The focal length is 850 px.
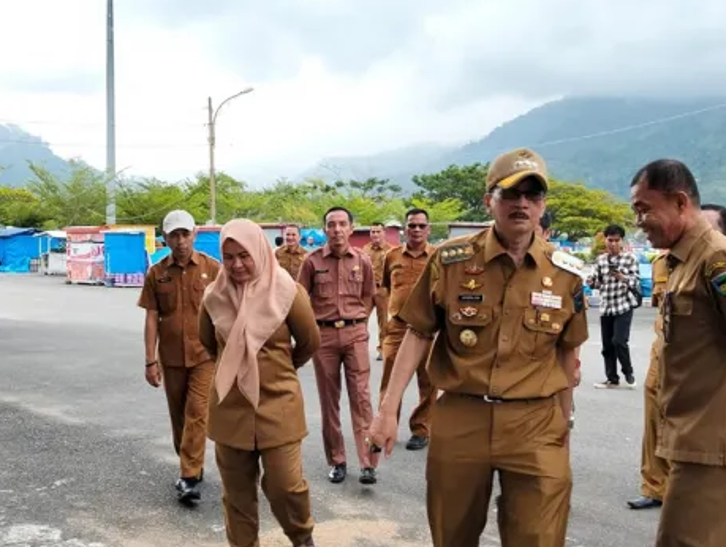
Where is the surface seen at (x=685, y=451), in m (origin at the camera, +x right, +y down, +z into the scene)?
(0.99, 0.55, 2.66)

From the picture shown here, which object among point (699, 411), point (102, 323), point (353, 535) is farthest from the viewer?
point (102, 323)

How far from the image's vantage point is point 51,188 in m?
47.2

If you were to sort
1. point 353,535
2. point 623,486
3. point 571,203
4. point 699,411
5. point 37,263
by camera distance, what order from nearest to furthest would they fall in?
point 699,411, point 353,535, point 623,486, point 37,263, point 571,203

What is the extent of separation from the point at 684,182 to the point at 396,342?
14.4ft

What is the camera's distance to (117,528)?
15.0ft

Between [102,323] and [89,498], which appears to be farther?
[102,323]

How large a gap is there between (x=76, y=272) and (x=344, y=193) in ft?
97.0

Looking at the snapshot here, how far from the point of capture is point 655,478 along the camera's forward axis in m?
5.00

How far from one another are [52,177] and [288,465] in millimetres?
47366

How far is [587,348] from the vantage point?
1207 centimetres

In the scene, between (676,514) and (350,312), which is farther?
(350,312)

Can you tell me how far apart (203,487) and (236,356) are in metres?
1.84

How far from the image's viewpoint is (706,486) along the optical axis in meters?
2.63

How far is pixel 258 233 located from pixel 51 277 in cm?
3060

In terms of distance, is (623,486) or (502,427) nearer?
(502,427)

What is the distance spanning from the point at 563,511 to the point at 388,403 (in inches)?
27.4

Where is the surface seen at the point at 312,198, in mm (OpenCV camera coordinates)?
(-3153, -4633, 52452)

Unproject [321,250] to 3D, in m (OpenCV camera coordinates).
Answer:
(-0.30, -0.17, 6.18)

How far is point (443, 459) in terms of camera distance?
2934mm

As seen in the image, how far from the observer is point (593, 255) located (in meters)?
30.9

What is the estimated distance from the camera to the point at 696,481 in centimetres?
265

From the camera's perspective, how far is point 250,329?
379 cm
